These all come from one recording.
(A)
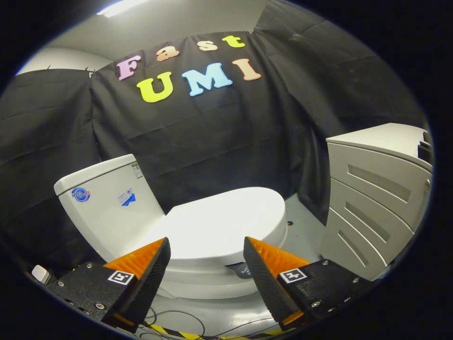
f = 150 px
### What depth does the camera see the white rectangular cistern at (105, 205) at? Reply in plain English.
Its depth is about 31.4 cm.

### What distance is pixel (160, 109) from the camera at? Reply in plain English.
I'd estimate 104.6 cm.

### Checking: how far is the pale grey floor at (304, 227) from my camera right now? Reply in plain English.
About 84.5 cm from the camera.

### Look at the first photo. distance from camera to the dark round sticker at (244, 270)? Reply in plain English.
Its depth is about 19.1 cm.

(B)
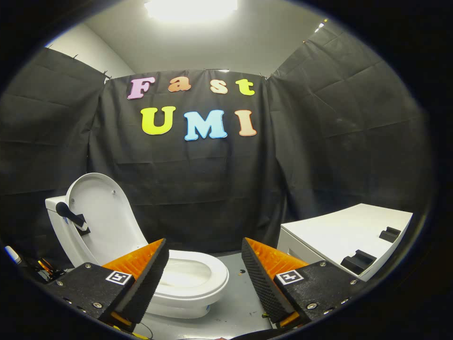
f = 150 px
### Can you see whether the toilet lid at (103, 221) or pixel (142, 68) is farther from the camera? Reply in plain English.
I think pixel (142, 68).

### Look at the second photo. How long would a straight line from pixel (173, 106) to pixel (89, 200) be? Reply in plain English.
120.8 cm

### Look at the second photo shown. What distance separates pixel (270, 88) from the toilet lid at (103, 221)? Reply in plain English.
~180.8 cm

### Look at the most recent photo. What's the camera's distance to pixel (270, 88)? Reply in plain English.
Its depth is about 137.4 cm.

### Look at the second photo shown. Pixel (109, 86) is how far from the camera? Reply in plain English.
105.1 cm or so.

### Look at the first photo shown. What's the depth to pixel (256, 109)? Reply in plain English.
109.9 cm.

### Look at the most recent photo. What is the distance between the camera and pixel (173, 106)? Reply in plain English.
I'd estimate 126.5 cm.

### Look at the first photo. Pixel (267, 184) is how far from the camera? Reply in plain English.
Looks like 117.7 cm.

